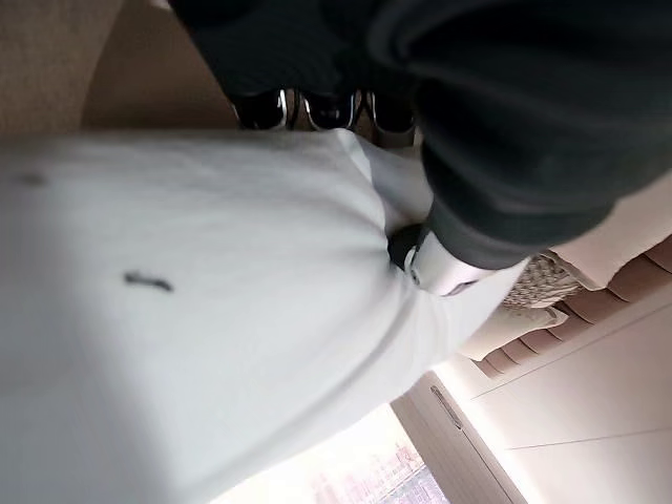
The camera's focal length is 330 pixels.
The spot at pixel <504, 187> vs the spot at pixel <475, 47>: is the first one farther from the camera?

Yes

which of the spot at pixel <627, 301> and the spot at pixel <527, 59> does the camera see from farther away
Reply in plain English.

Farther: the spot at pixel <627, 301>

How far is the spot at pixel <207, 33> from where the picture was taken, in cm? Reply in plain English.

About 10.3 cm from the camera.

